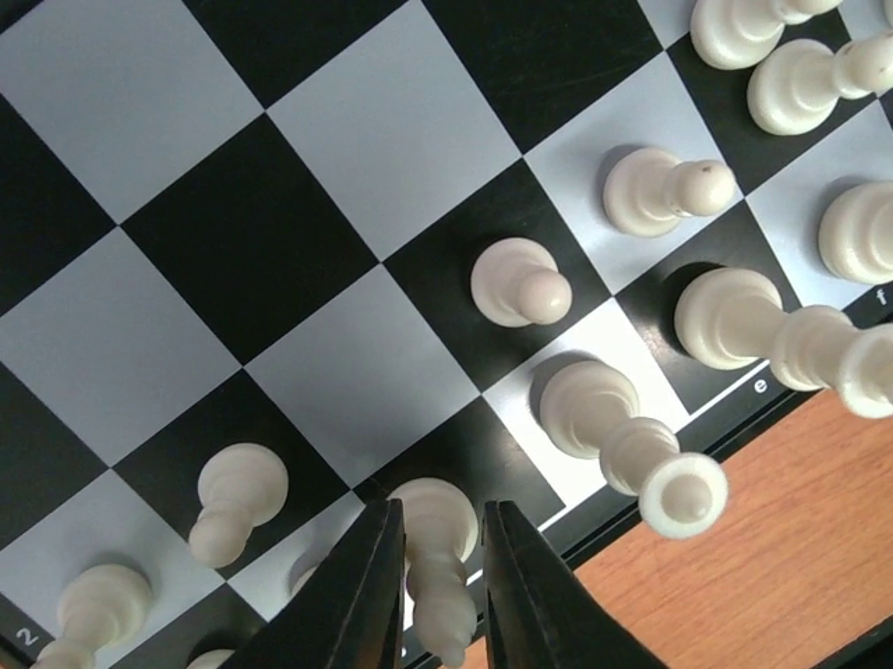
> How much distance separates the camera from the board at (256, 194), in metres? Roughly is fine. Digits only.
0.09
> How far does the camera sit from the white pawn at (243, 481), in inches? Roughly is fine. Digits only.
4
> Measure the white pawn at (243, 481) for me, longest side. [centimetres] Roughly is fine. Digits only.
2
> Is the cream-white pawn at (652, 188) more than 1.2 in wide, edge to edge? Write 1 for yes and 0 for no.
0
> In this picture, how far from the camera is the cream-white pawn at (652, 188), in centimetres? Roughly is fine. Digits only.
9
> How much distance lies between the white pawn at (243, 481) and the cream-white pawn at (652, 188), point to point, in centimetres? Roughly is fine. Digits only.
9
